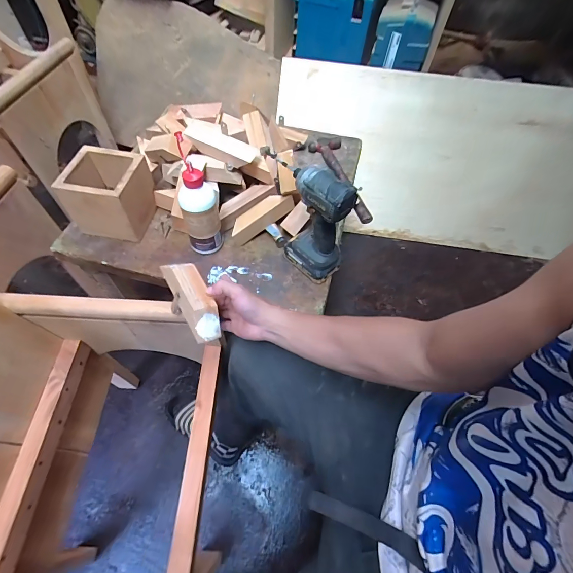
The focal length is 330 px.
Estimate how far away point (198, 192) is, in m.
0.588
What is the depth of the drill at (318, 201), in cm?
61.8
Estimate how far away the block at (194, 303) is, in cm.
52.5
